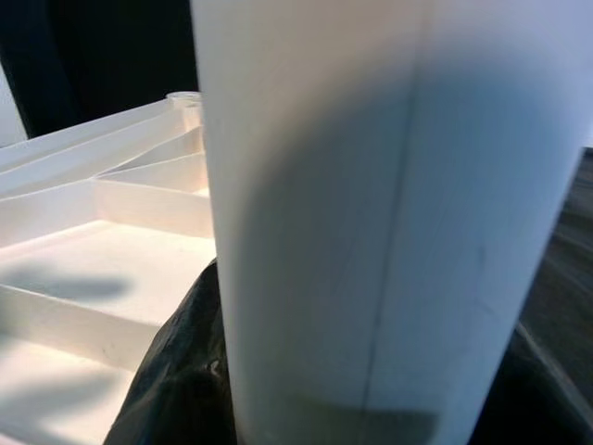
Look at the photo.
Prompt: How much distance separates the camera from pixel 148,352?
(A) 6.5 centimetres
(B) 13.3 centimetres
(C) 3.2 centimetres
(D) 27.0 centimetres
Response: (A) 6.5 centimetres

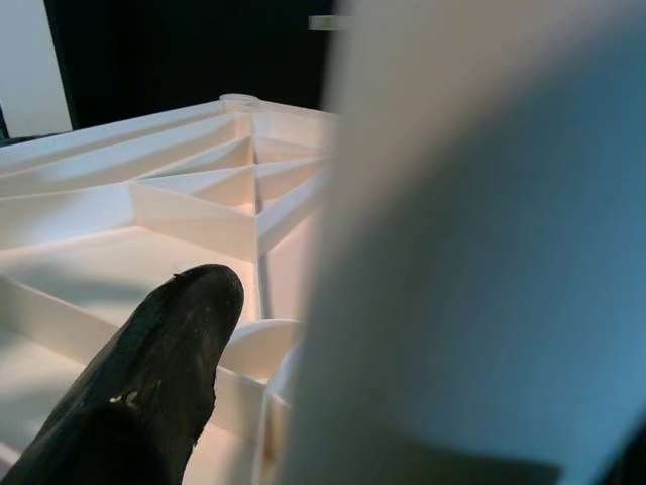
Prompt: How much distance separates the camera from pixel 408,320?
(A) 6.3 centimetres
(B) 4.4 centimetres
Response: (A) 6.3 centimetres

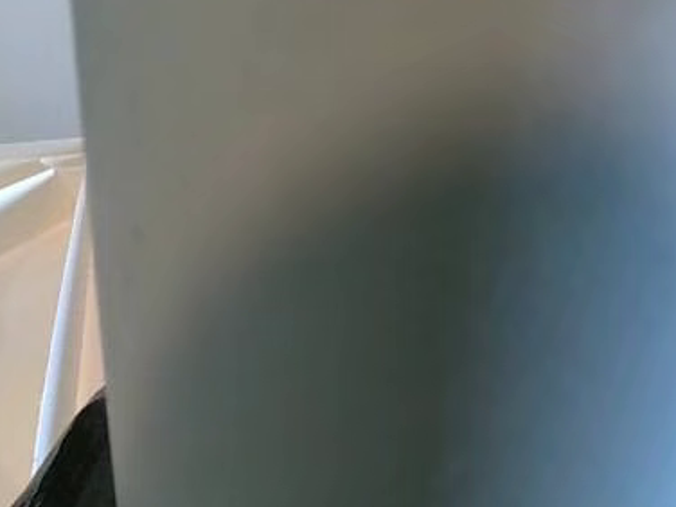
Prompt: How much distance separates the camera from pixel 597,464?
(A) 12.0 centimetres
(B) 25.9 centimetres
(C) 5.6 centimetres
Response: (C) 5.6 centimetres

